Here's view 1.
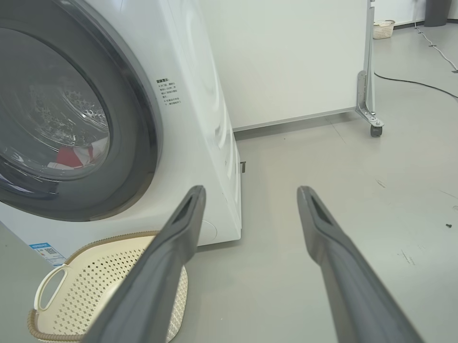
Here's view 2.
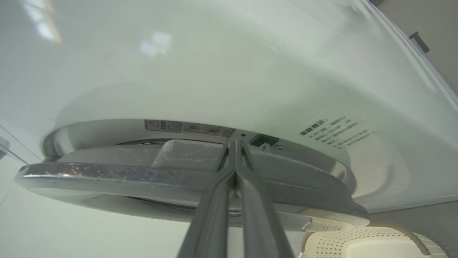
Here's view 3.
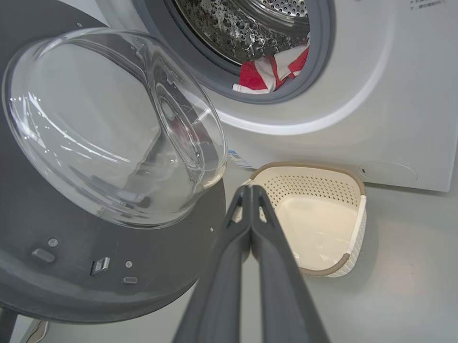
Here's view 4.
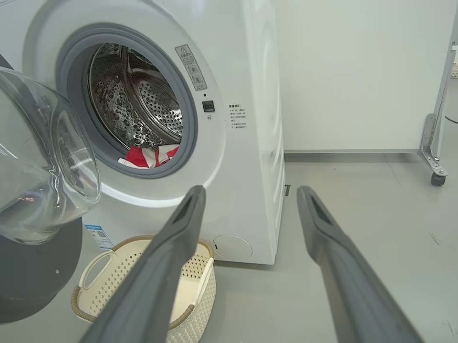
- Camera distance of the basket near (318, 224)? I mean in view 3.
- Approx. 23.2 inches.
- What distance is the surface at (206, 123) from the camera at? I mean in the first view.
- Approx. 19.1 inches.
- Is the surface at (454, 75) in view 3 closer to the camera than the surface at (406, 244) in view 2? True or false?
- True.
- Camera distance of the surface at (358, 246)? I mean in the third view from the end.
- Approx. 17.4 inches.
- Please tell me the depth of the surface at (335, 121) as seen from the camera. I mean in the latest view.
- Approx. 39.8 inches.
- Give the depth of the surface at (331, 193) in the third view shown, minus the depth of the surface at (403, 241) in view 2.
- 7.3 inches.
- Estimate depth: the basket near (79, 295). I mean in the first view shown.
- Approx. 22.3 inches.
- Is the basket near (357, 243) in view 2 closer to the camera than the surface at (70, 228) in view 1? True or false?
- True.
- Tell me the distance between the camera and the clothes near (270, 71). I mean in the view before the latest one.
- Approx. 18.2 inches.
